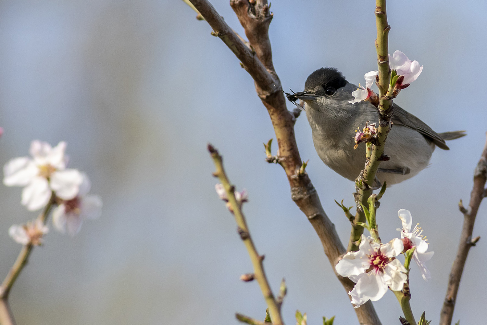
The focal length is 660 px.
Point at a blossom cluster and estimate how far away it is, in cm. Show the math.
Pixel: (50, 191)
Edges: (31, 144), (71, 235)
Apparent size = √((71 - 31)² + (235 - 144)²) = 99 px
True size ≈ 5.9 cm
Distance = focal length · true size / apparent size = 660 · 5.9 / 99 = 39.3 cm
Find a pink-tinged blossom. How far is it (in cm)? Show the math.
Pixel: (42, 175)
Edges: (3, 174), (81, 176)
Apparent size = √((81 - 3)² + (176 - 174)²) = 78 px
True size ≈ 4.6 cm
Distance = focal length · true size / apparent size = 660 · 4.6 / 78 = 38.9 cm
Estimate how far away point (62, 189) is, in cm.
37.8
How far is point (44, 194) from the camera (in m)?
0.38
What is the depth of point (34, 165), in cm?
38.5
